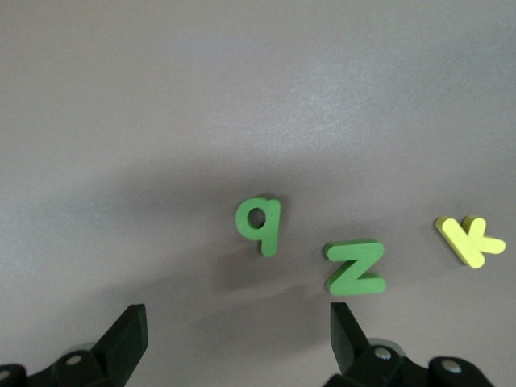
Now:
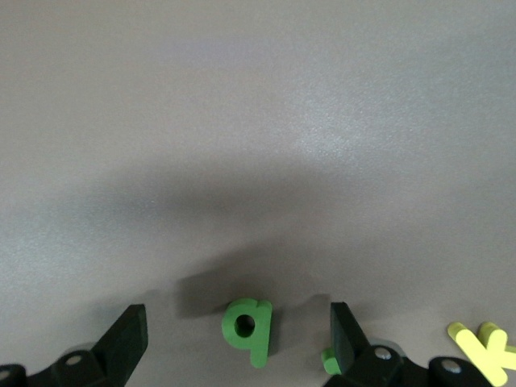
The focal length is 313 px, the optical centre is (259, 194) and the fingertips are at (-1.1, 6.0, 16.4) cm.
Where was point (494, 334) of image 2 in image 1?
[475, 222]
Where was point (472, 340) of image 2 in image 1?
[455, 227]
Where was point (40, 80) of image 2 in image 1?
out of view
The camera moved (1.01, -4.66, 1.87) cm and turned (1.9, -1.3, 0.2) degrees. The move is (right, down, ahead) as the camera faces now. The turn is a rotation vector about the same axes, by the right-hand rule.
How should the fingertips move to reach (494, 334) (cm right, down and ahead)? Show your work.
Same point in image 1: (475, 222)
Lens distortion: small
With the camera's turn undone = (475, 222) rotated by (-1.9, 1.3, -0.2) degrees = (487, 232)
Parallax in y = 232 − 334 = -102 px
Pixels from centre = 232 − 194 = 38 px
Depth = (focal length × move down − pixels from centre × move ahead) / parallax = (313 × (-4.66) − 38 × 1.87) / (-102) = (-1458.58 − 71.06) / (-102) = -1529.64 / (-102) = 15.0 cm
Right of the camera ≈ 11.4 cm
Down from the camera ≈ 6.8 cm
Offset = (right, down, depth) − fingertips = (11.4, 6.8, 15.0) − (-1.1, 6.0, 16.4) = (12.5, 0.8, -1.4) cm
Between the fingers? no
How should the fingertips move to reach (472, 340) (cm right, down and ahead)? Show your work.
Same point in image 1: (455, 227)
Lens distortion: small
With the camera's turn undone = (455, 227) rotated by (-1.9, 1.3, -0.2) degrees = (466, 237)
Parallax in y = 237 − 340 = -103 px
Pixels from centre = 237 − 194 = 43 px
Depth = (focal length × move down − pixels from centre × move ahead) / parallax = (313 × (-4.66) − 43 × 1.87) / (-103) = (-1458.58 − 80.41) / (-103) = -1538.99 / (-103) = 14.9 cm
Right of the camera = (x − centre x) × depth / focal length = (472 − 259) × 14.9 / 313 = 10.1 cm
Down from the camera = (y − centre y) × depth / focal length = (340 − 194) × 14.9 / 313 = 7.0 cm
Offset = (right, down, depth) − fingertips = (10.1, 7.0, 14.9) − (-1.1, 6.0, 16.4) = (11.2, 1.0, -1.5) cm
Between the fingers? no
